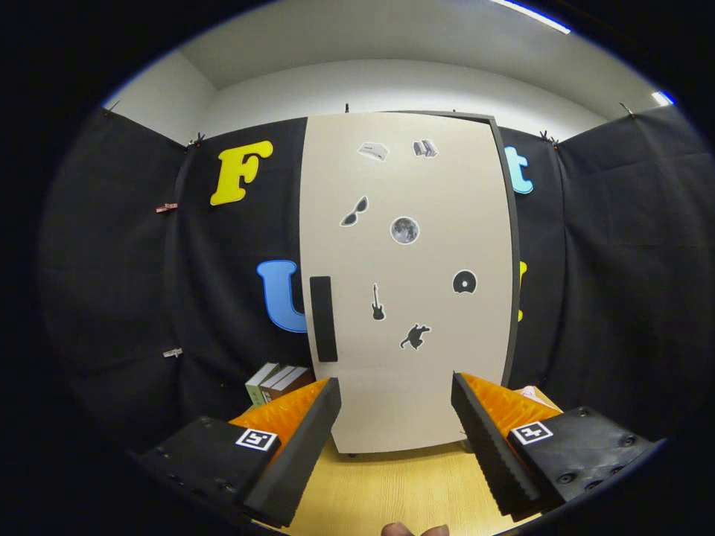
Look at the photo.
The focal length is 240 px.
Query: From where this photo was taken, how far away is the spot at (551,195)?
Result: 86.4 centimetres.
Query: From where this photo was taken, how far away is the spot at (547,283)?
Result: 87.4 centimetres.
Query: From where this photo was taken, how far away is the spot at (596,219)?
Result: 65.3 centimetres.
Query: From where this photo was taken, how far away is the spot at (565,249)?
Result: 85.9 centimetres.
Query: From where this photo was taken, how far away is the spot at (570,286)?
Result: 82.7 centimetres.
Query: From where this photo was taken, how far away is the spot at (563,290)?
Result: 86.2 centimetres.
